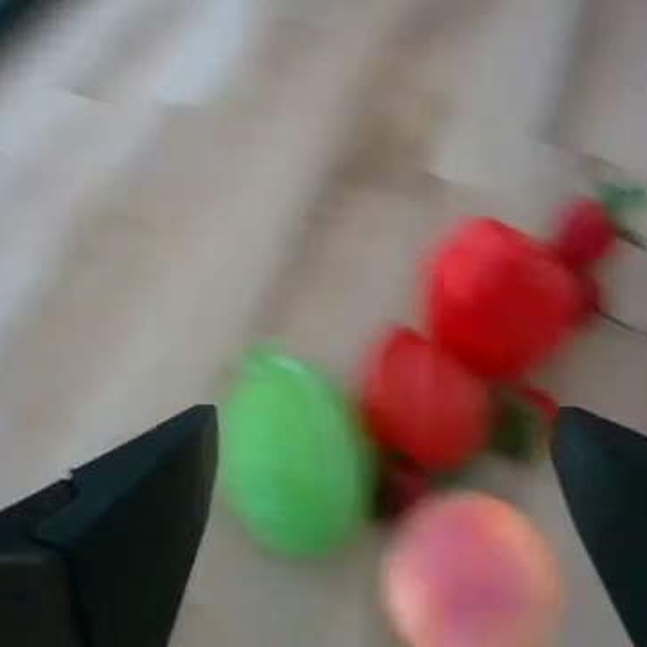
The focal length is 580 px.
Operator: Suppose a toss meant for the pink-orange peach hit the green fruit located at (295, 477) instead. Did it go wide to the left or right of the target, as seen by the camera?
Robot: left
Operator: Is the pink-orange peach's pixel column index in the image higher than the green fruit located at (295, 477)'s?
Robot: yes
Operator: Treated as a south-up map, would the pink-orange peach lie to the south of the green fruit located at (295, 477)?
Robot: no
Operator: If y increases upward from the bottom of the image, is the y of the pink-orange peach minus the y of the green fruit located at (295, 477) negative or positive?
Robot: negative
